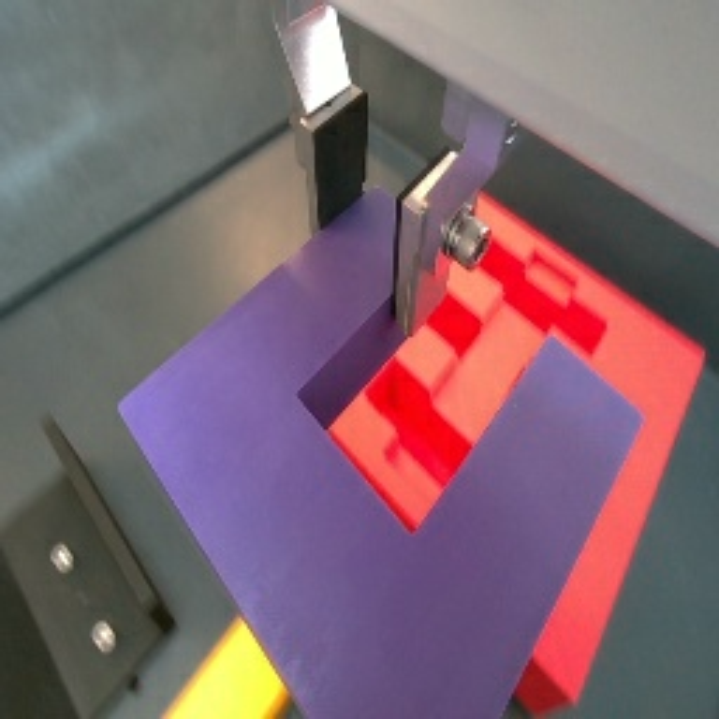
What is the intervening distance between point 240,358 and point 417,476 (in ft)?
0.561

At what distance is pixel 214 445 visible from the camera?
0.400 ft

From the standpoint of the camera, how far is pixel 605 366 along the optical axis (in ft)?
1.032

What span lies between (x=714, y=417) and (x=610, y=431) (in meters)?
0.329

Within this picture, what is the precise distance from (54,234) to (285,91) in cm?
28.0

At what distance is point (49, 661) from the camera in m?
0.250

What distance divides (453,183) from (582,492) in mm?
73

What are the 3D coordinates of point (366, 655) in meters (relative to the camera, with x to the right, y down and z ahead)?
(0.003, 0.051, 0.100)

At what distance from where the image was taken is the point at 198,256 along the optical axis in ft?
1.374

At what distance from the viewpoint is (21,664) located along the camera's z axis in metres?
0.240

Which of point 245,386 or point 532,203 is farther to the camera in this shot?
point 532,203

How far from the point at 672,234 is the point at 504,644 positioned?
390mm

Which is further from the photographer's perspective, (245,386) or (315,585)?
(245,386)

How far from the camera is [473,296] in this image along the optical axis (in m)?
0.340

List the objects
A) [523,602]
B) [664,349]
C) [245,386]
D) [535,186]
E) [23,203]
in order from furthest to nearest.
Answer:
[535,186]
[23,203]
[664,349]
[245,386]
[523,602]

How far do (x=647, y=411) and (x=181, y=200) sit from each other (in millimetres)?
438

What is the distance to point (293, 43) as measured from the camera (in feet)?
0.407

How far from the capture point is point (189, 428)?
12.4 centimetres

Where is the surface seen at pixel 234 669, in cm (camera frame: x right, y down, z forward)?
(-6.1, 12.2, 22.7)

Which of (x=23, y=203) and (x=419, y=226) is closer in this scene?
(x=419, y=226)

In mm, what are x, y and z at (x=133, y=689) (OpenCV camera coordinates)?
(-127, 145, 253)

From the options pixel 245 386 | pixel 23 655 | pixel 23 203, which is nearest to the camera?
pixel 245 386

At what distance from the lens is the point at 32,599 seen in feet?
0.871
